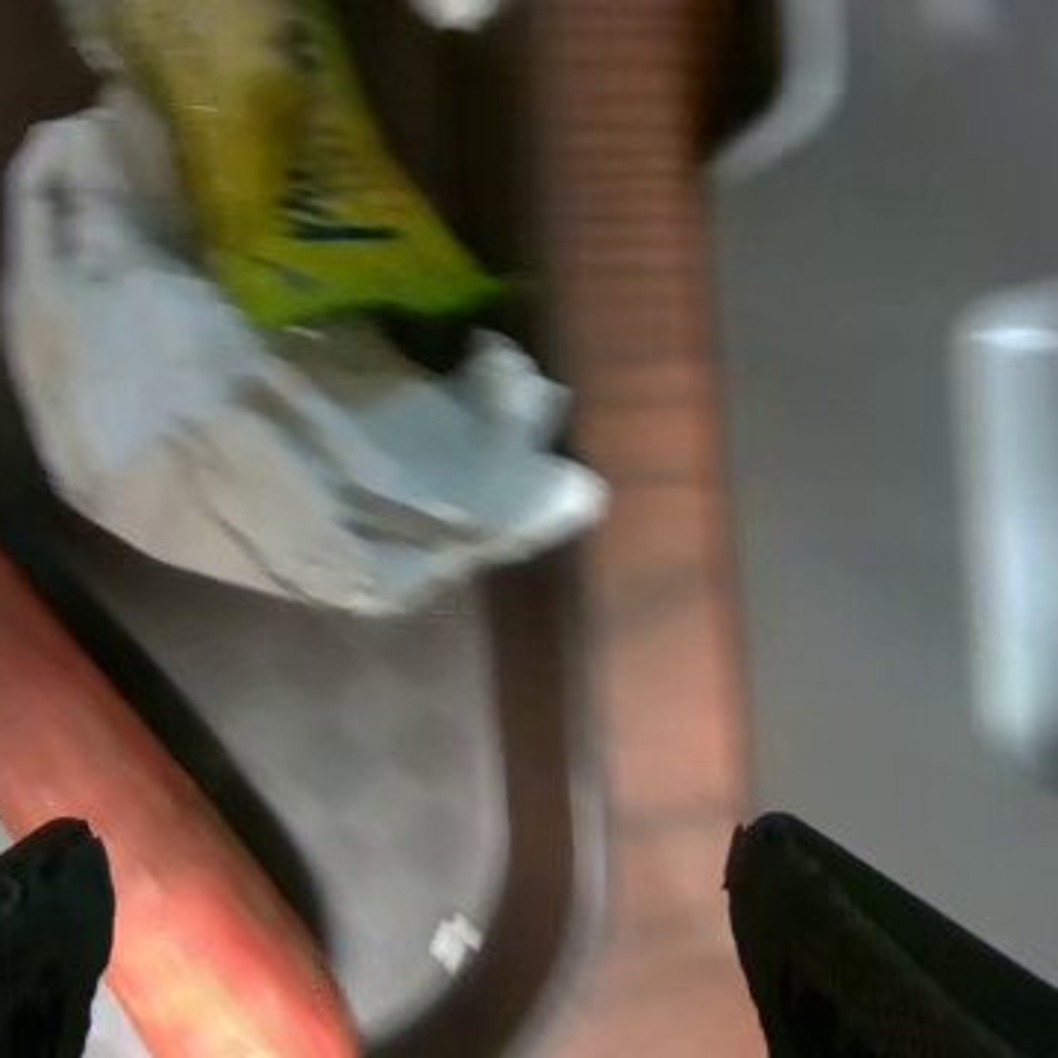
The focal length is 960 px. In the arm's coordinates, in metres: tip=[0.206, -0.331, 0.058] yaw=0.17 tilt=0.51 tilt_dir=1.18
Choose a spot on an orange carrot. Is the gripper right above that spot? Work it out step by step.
Orange carrot: at (218, 974)
Going straight down, the gripper lands at: (293, 721)
Error right in the image ≈ -0.015 m
Error up in the image ≈ -0.029 m
Image right, in the arm's axes = (cos(yaw), sin(yaw)) = (cos(0.17), sin(0.17)) = (0.986, 0.169)
Image up, in the arm's axes = (-sin(yaw), cos(yaw)) = (-0.169, 0.986)
Move = error right × image right + error up × image up = -0.015 × (0.986, 0.169) + (-0.029) × (-0.169, 0.986) = (-0.010, -0.031) m
Goal = tip + move = (0.206, -0.331) + (-0.010, -0.031) = (0.196, -0.362) m
Length of the move = √((-0.010)² + (-0.031)²) = 0.033 m
Lined up (within 0.02 m)? 0.033 ≥ 0.02, so no
